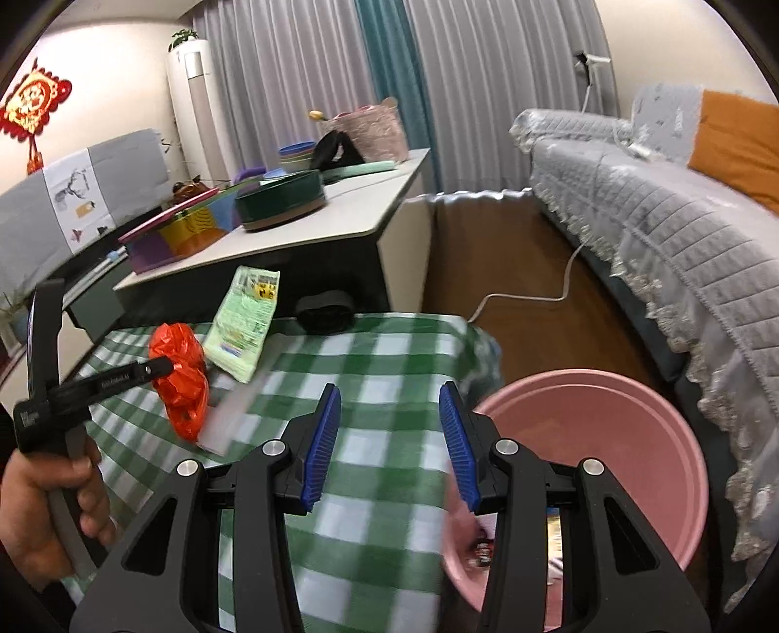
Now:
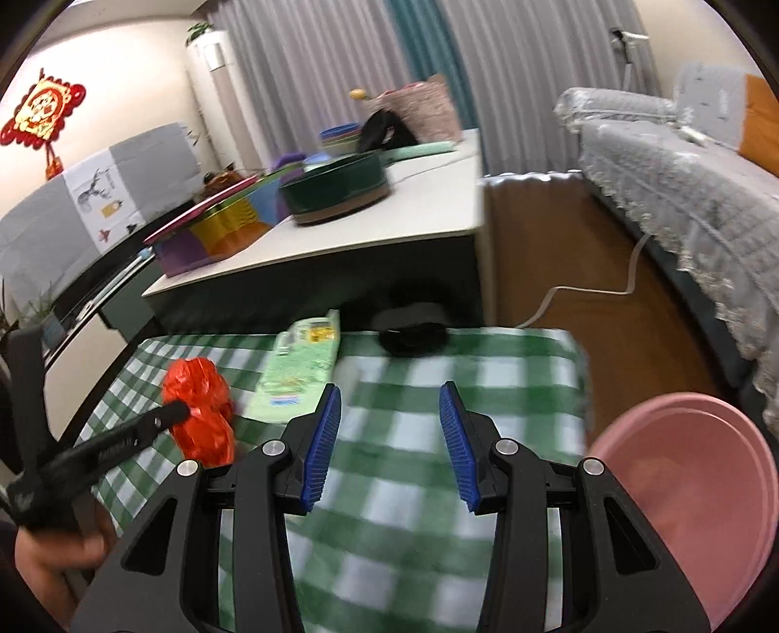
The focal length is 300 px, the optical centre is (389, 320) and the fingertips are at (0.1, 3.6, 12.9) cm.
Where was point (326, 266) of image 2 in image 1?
[266, 263]
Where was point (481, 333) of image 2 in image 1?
[381, 317]
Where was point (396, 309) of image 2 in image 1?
[313, 296]
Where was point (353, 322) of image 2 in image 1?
[283, 310]
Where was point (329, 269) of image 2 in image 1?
[268, 266]
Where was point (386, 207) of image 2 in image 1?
[319, 216]
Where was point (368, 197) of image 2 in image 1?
[305, 209]
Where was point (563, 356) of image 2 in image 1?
[449, 334]
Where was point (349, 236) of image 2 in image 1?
[284, 238]
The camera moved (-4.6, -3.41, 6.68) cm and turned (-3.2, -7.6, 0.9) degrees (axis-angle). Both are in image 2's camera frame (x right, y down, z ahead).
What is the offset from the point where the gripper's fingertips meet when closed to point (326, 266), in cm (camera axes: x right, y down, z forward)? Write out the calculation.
Same point in image 1: (266, 263)
Lens distortion: too large to triangulate
Estimated depth ≈ 27.2 cm
Right of the camera = (x - centre x) * depth / focal length = (326 - 389) * 27.2 / 300 = -5.7 cm
Down from the camera = (y - centre y) * depth / focal length = (266 - 320) * 27.2 / 300 = -4.9 cm
Offset = (right, down, depth) - fingertips = (-5.7, -4.9, 27.2) - (0.1, 3.6, 12.9) = (-5.8, -8.5, 14.3) cm
Would the fingertips close on that exact spot? no
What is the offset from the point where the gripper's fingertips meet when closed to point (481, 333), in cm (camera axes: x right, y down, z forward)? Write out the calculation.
Same point in image 1: (381, 317)
Lens distortion: small
With the camera's turn undone = (381, 317) rotated by (3.2, 7.6, -0.9) degrees = (421, 300)
Disparity in x = 421 - 481 = -60 px
Pixels from centre = 421 - 389 = 32 px
Depth = (focal length * move right - pixels from centre * move ahead) / disparity = (300 * (-4.6) - 32 * 6.68) / (-60) = (-1380 - 213.76) / (-60) = -1593.76 / (-60) = 26.6 cm
Right of the camera ≈ 8.5 cm
Down from the camera ≈ 1.2 cm
Offset = (right, down, depth) - fingertips = (8.5, 1.2, 26.6) - (0.1, 3.6, 12.9) = (8.4, -2.4, 13.7) cm
Would the fingertips close on that exact spot? no
